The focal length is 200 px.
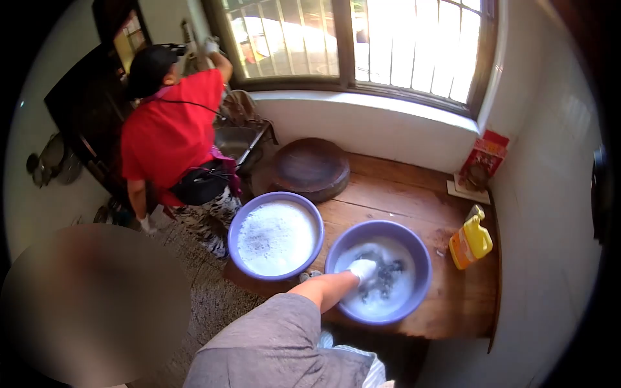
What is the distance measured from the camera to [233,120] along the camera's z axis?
109.1cm

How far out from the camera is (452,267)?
2.036 ft

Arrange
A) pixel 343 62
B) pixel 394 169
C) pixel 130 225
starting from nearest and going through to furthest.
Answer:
pixel 343 62 < pixel 394 169 < pixel 130 225

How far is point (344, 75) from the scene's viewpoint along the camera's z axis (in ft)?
2.792

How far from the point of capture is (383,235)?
65.7cm

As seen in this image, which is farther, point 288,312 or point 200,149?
point 200,149

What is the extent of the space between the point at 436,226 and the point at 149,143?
119.2cm

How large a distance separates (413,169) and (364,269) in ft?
2.151

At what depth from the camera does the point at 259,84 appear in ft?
3.110

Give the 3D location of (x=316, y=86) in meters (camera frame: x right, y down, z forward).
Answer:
(0.058, -0.568, 0.939)

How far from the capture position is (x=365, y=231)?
648 millimetres

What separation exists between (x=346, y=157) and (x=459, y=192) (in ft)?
2.124

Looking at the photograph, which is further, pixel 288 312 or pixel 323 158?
pixel 323 158

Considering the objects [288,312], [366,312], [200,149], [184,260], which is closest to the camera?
[288,312]

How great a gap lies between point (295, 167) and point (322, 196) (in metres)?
0.211

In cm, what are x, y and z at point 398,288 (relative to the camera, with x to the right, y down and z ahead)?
(32.3, 32.5, 58.5)

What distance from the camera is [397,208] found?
82.8 cm

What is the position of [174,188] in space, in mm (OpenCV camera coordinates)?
(-540, -25, 694)

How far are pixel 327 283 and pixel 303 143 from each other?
822 mm

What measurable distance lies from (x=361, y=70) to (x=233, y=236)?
106.3 centimetres

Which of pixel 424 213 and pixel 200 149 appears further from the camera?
pixel 424 213

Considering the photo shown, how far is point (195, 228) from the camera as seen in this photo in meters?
0.899

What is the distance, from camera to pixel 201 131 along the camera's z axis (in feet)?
2.122
